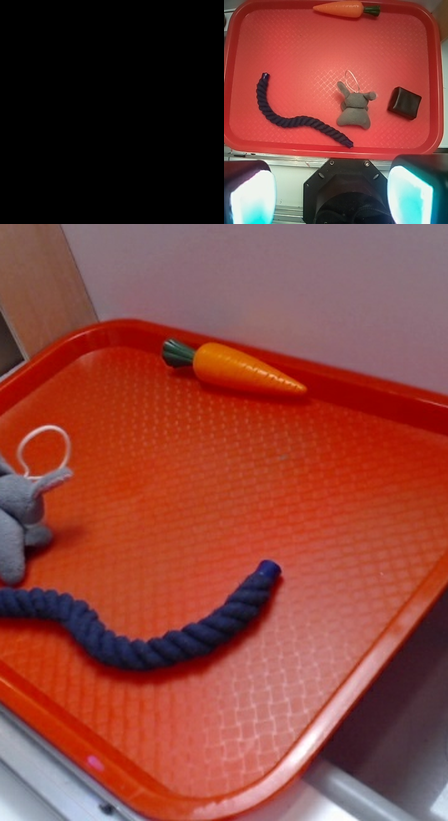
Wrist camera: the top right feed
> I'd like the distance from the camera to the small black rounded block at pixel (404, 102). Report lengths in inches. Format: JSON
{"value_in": 10.7}
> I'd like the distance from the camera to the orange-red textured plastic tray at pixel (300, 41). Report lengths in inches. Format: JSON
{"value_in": 11.6}
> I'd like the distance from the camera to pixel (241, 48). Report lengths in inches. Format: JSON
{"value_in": 11.4}
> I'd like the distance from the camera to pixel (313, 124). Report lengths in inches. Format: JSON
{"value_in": 10.6}
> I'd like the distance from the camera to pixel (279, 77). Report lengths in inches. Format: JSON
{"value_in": 11.3}
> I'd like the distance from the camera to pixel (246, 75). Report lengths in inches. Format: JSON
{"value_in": 11.3}
